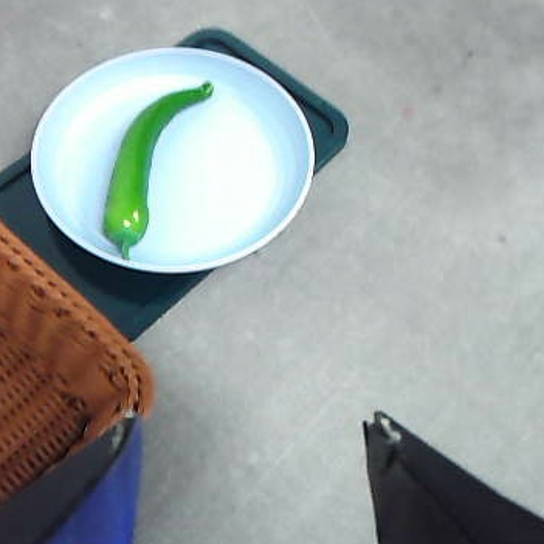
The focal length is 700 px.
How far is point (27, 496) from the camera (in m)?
0.097
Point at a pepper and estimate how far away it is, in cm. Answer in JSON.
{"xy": [126, 213], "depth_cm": 47.7}
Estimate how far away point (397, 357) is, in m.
0.467
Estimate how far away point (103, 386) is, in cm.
40.9
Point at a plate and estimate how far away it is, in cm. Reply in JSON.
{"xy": [233, 161], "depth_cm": 53.3}
